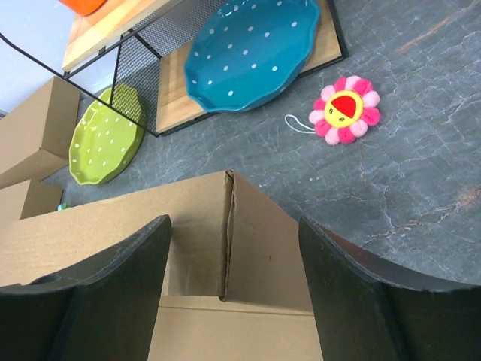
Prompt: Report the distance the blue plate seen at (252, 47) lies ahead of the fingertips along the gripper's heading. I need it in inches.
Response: 12.0 inches

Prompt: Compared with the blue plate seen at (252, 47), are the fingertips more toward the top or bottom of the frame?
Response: bottom

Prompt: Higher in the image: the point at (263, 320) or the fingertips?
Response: the fingertips

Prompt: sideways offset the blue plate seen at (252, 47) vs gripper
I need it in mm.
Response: 22 millimeters right

